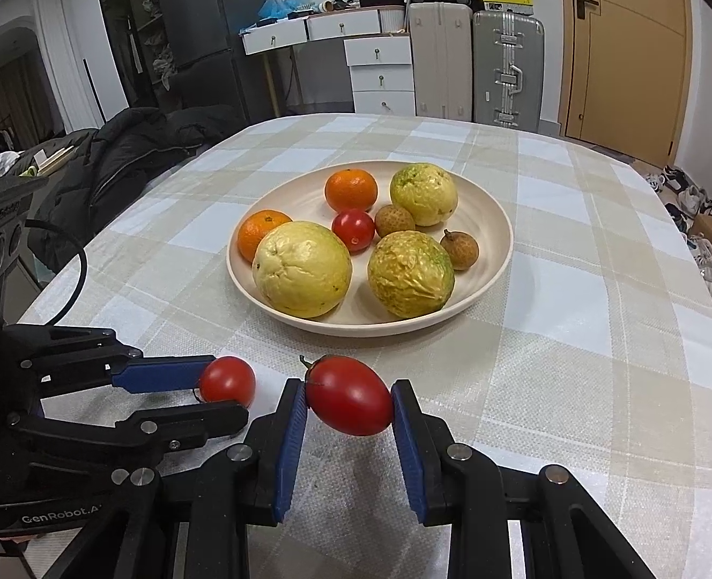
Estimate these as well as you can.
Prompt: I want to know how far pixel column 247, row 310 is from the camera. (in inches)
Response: 8.3

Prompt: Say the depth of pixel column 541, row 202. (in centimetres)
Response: 28.6

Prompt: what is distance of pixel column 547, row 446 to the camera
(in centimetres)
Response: 12.8

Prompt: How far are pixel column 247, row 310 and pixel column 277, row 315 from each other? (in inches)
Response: 2.0

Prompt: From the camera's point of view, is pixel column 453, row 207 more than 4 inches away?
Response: Yes

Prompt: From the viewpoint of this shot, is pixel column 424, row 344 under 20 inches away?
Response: Yes

